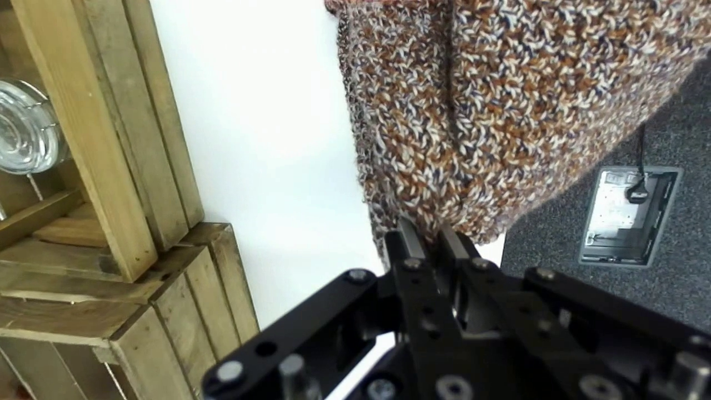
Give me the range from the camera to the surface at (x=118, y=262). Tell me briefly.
Close to 37.7 cm.
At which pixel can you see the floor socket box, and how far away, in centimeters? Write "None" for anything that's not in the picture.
(x=631, y=216), 114.0 cm
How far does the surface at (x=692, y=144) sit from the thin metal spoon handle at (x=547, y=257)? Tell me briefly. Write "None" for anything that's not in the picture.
None
